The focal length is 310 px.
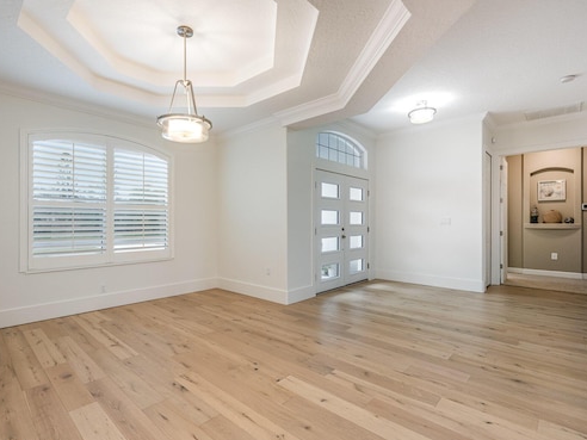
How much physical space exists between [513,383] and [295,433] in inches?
68.0

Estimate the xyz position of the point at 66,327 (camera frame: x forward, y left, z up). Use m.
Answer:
(3.24, 2.55, -1.20)

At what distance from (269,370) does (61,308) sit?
2918 mm

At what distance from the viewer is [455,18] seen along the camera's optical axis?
2.26m

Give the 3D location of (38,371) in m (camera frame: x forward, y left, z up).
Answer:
(2.27, 2.02, -1.20)

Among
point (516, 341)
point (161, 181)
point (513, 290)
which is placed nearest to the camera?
point (516, 341)

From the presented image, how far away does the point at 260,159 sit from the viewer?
480 centimetres

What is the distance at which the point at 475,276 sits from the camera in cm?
531

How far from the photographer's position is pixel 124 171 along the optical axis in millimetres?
4228

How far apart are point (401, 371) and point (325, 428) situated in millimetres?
983

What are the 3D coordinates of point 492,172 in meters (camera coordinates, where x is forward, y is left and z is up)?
(5.91, -3.59, 0.88)

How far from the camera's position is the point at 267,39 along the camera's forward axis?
2924 mm

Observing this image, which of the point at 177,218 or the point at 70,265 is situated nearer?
the point at 70,265

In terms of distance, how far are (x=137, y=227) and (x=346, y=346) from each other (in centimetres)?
333

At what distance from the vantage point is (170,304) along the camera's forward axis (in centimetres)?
427

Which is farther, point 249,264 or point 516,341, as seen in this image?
point 249,264

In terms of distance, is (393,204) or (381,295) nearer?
(381,295)

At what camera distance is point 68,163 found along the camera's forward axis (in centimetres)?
367

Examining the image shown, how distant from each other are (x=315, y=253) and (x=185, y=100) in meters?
2.96

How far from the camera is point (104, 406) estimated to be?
189cm

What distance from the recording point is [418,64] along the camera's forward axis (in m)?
3.44

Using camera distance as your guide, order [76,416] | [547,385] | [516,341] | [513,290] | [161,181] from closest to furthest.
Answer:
[76,416]
[547,385]
[516,341]
[161,181]
[513,290]

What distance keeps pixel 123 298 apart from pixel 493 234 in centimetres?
635
